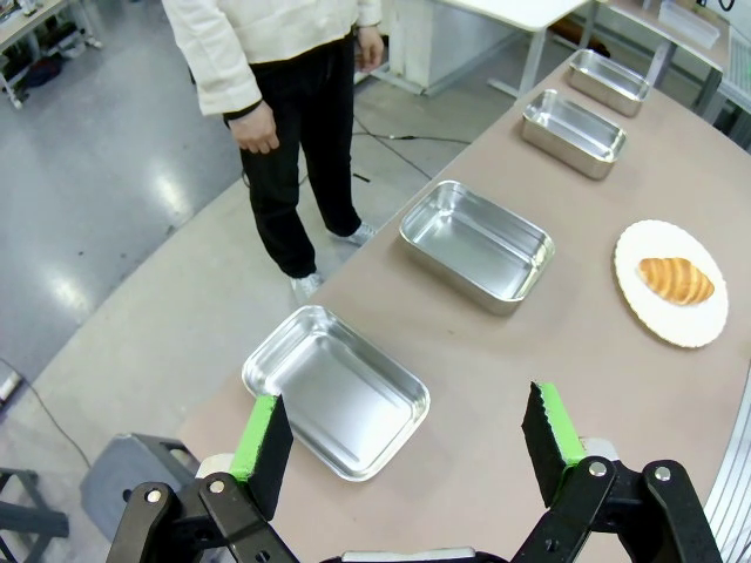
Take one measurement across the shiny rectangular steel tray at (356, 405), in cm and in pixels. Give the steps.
Physical size ~ 18.7 cm
Edge pixels: (273, 333), (401, 448)
Size in the image = sqrt((401 - 273)**2 + (448 - 333)**2) = 172 px
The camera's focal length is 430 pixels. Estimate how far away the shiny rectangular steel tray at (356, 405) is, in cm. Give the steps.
Depth = focal length * physical size / size in the image = 430 * 18.7 / 172 = 46.8 cm
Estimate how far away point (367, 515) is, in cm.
41.6
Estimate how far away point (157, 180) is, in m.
1.948
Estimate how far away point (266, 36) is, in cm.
70.2
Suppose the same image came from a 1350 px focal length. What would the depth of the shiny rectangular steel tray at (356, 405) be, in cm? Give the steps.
Depth = focal length * physical size / size in the image = 1350 * 18.7 / 172 = 146.8 cm
